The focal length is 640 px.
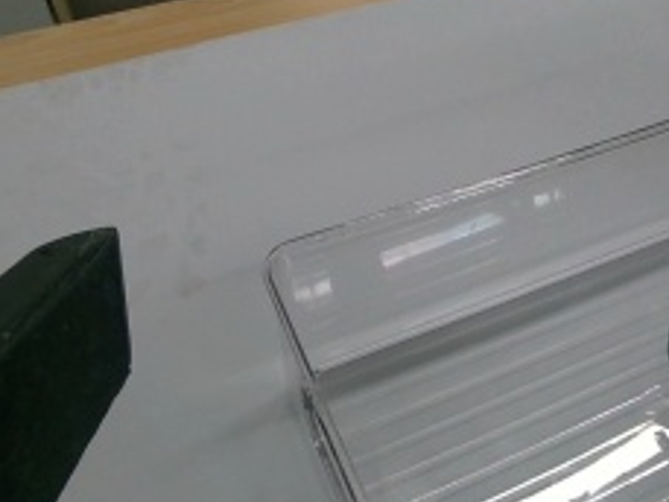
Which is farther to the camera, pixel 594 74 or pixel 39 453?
pixel 594 74

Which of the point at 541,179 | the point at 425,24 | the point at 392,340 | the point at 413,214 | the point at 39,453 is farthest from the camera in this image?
the point at 425,24

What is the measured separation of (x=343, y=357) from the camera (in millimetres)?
250

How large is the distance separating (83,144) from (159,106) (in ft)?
0.155

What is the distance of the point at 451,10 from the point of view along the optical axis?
0.416 metres

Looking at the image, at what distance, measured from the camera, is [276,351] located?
0.834 ft

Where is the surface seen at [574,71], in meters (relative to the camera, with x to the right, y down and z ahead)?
(0.141, -0.106, 0.369)

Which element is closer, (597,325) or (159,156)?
(597,325)

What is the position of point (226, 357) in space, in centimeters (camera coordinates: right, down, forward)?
(-4.3, 4.2, 25.3)

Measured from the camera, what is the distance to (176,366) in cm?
25.1

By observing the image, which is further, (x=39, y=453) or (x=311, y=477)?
(x=311, y=477)

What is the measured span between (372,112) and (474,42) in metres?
0.096

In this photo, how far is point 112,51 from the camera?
40.6 centimetres

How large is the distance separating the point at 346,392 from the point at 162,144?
0.568ft

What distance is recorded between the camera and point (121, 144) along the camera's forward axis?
0.335m

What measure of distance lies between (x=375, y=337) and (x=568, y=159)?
100 millimetres

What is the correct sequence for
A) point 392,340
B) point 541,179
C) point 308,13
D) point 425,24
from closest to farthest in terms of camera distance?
1. point 541,179
2. point 392,340
3. point 425,24
4. point 308,13

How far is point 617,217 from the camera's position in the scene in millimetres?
295

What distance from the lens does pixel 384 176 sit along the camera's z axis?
315mm

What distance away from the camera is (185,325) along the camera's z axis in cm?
26.2

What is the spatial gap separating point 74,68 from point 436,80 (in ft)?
0.742

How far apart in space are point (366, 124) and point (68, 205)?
15.8 centimetres

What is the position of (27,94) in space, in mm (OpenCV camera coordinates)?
(-179, -91, 364)
